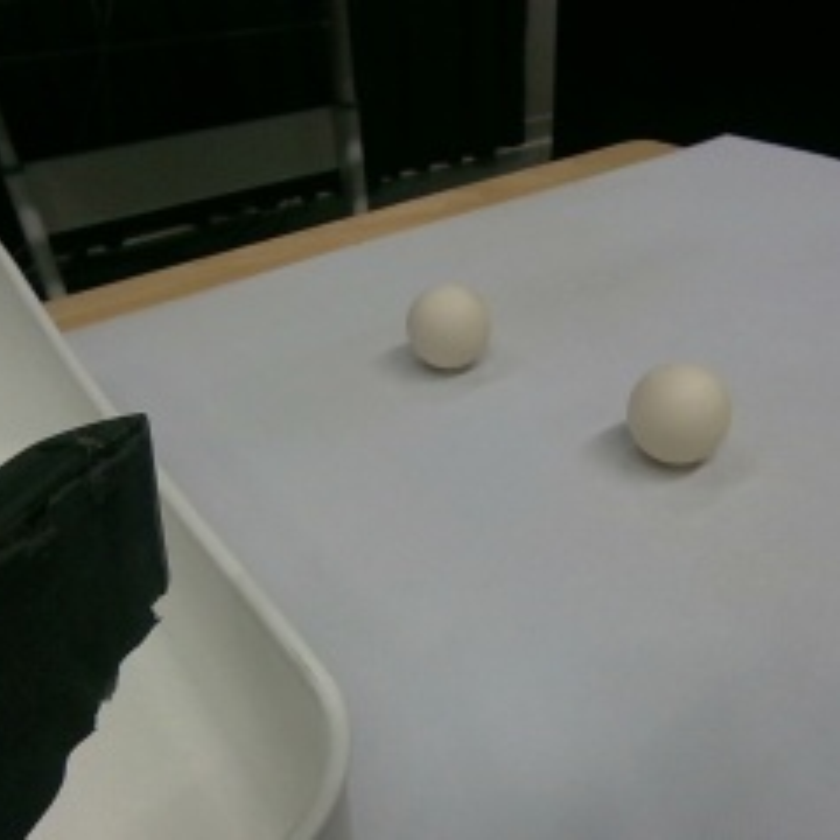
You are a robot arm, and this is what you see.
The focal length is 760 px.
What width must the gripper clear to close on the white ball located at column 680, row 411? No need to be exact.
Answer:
That'd be about 0.04 m.
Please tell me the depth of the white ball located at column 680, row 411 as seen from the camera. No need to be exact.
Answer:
That's 0.28 m.
